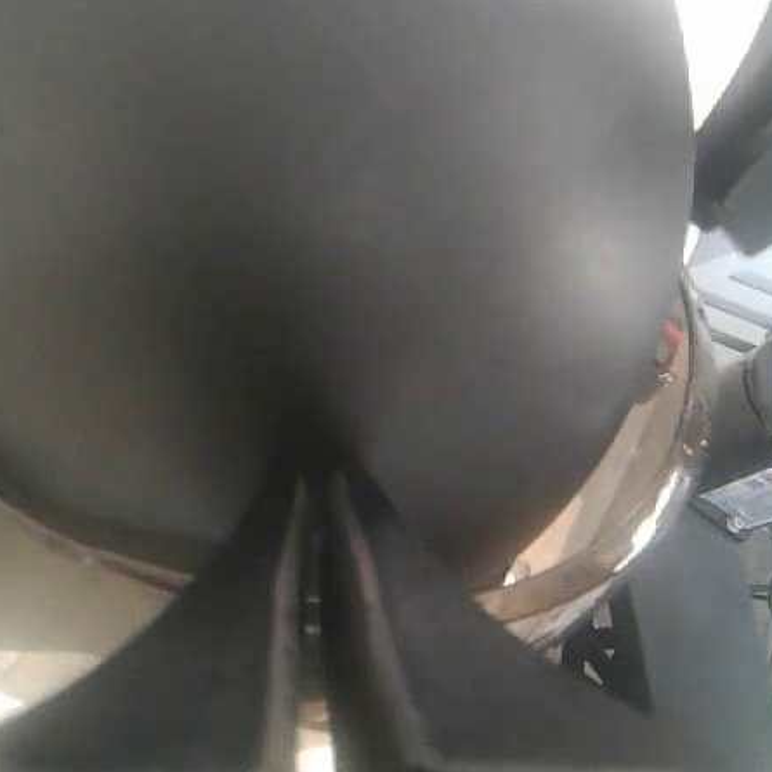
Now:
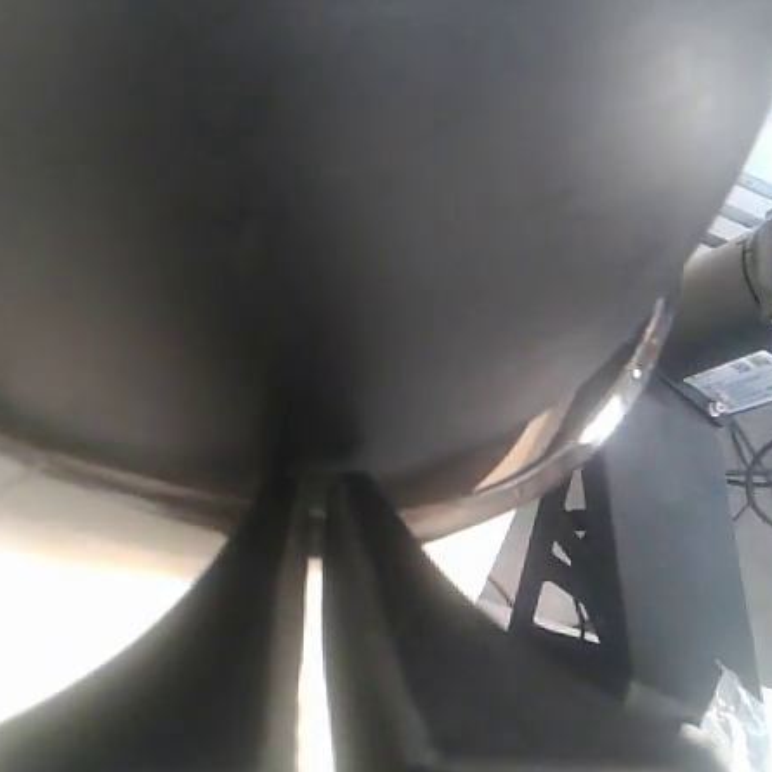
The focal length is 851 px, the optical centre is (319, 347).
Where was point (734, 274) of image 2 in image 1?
[738, 396]
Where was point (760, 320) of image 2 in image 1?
[766, 438]
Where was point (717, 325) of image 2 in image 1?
[726, 443]
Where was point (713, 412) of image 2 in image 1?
[732, 527]
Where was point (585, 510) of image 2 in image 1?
[612, 628]
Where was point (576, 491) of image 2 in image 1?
[603, 607]
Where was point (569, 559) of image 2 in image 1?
[600, 678]
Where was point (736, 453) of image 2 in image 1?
[758, 567]
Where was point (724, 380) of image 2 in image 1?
[739, 496]
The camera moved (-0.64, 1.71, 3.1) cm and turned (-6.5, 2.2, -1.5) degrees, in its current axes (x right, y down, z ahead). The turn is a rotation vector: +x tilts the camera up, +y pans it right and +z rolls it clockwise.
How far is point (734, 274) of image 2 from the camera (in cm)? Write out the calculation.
In image 1: (738, 396)
Lens distortion: small
Without the rotation = (738, 396) rotated by (6.5, -2.2, 1.5) degrees = (698, 310)
Parallax in x = 698 - 734 = -36 px
Pixels from centre = 698 - 319 = 379 px
Depth = (focal length * move right - pixels from centre * move ahead) / parallax = (851 * (-0.64) - 379 * 3.1) / (-36) = (-544.64 - 1174.9) / (-36) = -1719.54 / (-36) = 47.8 cm
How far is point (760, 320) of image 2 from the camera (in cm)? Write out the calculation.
In image 1: (766, 438)
Lens distortion: small
Without the rotation = (766, 438) rotated by (6.5, -2.2, 1.5) degrees = (721, 351)
Parallax in x = 721 - 760 = -39 px
Pixels from centre = 721 - 319 = 402 px
Depth = (focal length * move right - pixels from centre * move ahead) / parallax = (851 * (-0.64) - 402 * 3.1) / (-39) = (-544.64 - 1246.2) / (-39) = -1790.84 / (-39) = 45.9 cm
